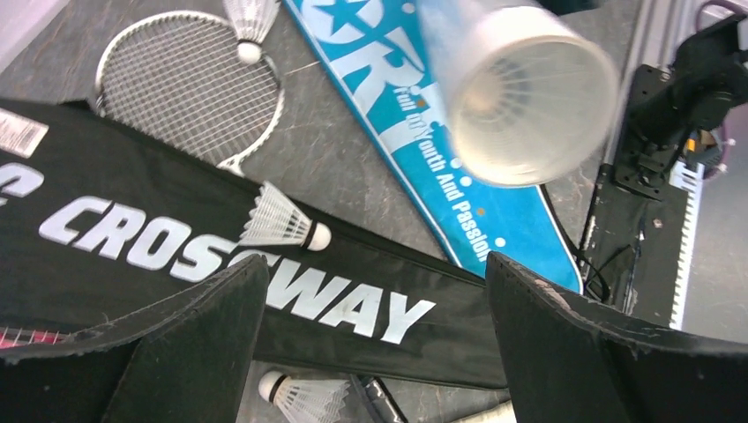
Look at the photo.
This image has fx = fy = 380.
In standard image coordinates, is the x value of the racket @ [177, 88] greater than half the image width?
no

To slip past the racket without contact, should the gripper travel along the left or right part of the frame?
right

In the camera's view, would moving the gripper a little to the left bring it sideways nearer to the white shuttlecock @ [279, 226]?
yes

